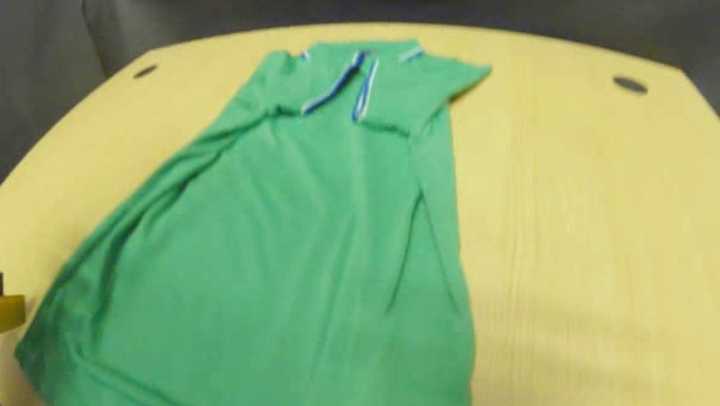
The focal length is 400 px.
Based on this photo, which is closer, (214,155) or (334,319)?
(334,319)

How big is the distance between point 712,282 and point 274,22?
86.7 cm

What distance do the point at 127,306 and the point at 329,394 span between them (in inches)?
6.37

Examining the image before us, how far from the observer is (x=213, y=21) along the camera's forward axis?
0.78 m

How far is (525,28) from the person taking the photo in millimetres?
587

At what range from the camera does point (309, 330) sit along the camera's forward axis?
0.21m

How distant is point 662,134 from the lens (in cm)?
34.9

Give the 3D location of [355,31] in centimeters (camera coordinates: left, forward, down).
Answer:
(2.5, 64.9, -35.0)

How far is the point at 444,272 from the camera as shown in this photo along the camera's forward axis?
0.23m

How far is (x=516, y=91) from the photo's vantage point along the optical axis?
0.43 metres

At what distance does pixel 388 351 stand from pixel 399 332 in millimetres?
14

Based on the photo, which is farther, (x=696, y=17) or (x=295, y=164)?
(x=696, y=17)

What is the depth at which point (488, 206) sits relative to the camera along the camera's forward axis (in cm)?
27.9

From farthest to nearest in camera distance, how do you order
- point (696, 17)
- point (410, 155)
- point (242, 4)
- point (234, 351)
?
point (242, 4), point (696, 17), point (410, 155), point (234, 351)

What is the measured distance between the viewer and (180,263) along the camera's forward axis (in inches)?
10.16

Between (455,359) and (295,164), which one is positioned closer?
(455,359)

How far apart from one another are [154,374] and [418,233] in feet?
0.66

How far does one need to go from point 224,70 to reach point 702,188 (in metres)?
0.66

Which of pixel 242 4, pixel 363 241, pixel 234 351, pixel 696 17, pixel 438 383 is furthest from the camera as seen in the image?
pixel 242 4

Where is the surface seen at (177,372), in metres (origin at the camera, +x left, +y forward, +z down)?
(0.115, 0.196, 0.103)

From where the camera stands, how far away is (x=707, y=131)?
359 mm

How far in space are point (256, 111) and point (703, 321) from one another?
0.45 metres

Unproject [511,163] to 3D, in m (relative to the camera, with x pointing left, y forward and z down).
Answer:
(-0.126, 0.317, -0.042)
